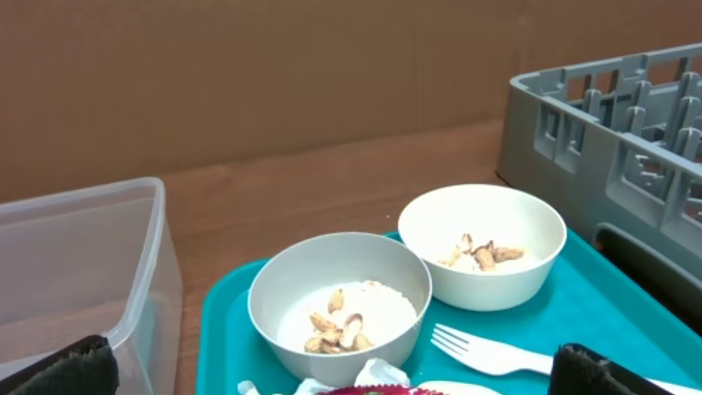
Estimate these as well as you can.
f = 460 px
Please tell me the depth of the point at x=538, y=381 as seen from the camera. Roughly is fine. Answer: 28 centimetres
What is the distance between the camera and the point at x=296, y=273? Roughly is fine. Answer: 34 centimetres
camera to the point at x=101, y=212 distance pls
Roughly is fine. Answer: 35 centimetres
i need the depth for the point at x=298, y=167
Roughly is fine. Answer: 57 centimetres
